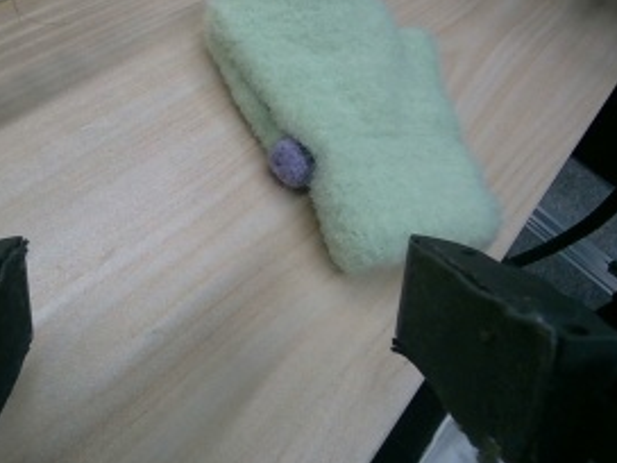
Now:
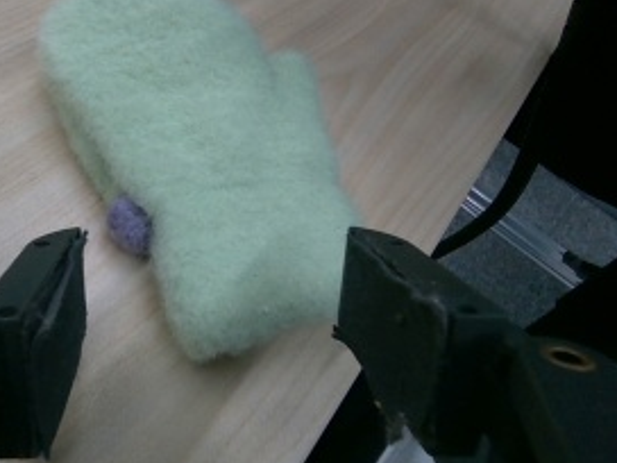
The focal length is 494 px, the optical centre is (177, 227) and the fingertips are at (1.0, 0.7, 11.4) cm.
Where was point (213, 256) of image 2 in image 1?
[368, 188]
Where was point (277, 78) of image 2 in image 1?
[406, 50]
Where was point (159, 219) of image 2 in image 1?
[323, 156]
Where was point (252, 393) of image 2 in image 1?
[386, 311]
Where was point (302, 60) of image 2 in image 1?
[425, 35]
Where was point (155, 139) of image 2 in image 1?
[315, 92]
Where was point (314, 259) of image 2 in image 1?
[449, 198]
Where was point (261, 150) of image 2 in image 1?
[401, 108]
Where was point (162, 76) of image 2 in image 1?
[316, 41]
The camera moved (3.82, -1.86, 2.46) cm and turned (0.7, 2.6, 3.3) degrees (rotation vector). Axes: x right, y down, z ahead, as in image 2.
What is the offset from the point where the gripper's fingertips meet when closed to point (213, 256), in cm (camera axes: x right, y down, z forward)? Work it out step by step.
Match in image 1: (368, 188)
Lens distortion: small
With the camera's turn undone = (368, 188) rotated by (-0.7, -2.6, -3.3) degrees = (340, 185)
Parallax in x = 340 - 213 = 127 px
Pixels from centre = 340 - 177 = 163 px
Depth = (focal length · move right - pixels from centre · move ahead) / parallax = (494 · 3.82 - 163 · 2.46) / 127 = (1887.08 - 400.98) / 127 = 1486.1 / 127 = 11.7 cm
Right of the camera = (x - centre x) · depth / focal length = (213 - 177) · 11.7 / 494 = 0.9 cm
Down from the camera = (y - centre y) · depth / focal length = (256 - 227) · 11.7 / 494 = 0.7 cm
Offset = (right, down, depth) - fingertips = (0.9, 0.7, 11.7) - (1.0, 0.7, 11.4) = (-0.1, 0.0, 0.3) cm
Would the fingertips close on that exact spot? yes
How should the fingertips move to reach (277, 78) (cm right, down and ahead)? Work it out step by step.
Match in image 1: (406, 50)
Lens distortion: small
With the camera's turn undone = (406, 50) rotated by (-0.7, -2.6, -3.3) degrees = (368, 48)
Parallax in x = 368 - 277 = 91 px
Pixels from centre = 368 - 177 = 191 px
Depth = (focal length · move right - pixels from centre · move ahead) / parallax = (494 · 3.82 - 191 · 2.46) / 91 = (1887.08 - 469.86) / 91 = 1417.22 / 91 = 15.6 cm
Right of the camera = (x - centre x) · depth / focal length = (277 - 177) · 15.6 / 494 = 3.2 cm
Down from the camera = (y - centre y) · depth / focal length = (78 - 227) · 15.6 / 494 = -4.7 cm
Offset = (right, down, depth) - fingertips = (3.2, -4.7, 15.6) - (1.0, 0.7, 11.4) = (2.2, -5.4, 4.2) cm
Would the fingertips close on that exact spot? no
